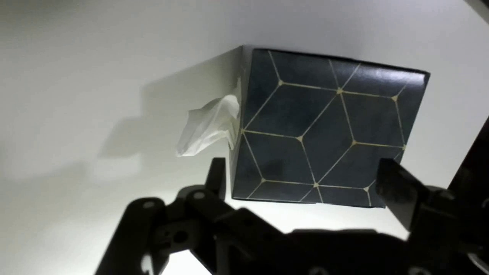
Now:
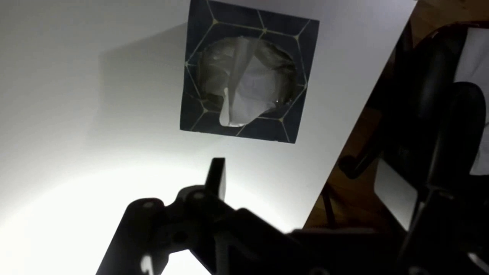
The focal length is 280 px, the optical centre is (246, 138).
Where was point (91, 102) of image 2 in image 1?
hidden
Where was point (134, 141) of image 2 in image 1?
hidden
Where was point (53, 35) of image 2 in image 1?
[117, 142]
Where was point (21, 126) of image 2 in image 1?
[91, 233]
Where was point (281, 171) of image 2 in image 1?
hidden
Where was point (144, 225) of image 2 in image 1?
on the gripper
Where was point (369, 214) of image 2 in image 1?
hidden
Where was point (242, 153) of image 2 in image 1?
hidden
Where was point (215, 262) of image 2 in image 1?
on the gripper
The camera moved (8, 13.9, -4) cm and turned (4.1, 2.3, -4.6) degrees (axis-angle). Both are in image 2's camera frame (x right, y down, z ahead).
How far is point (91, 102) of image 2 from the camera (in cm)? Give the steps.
Match in image 1: hidden, so can't triangulate
Depth ~ 36.5 cm
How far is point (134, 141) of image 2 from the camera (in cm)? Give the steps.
Match in image 1: hidden, so can't triangulate
Depth ~ 38.5 cm
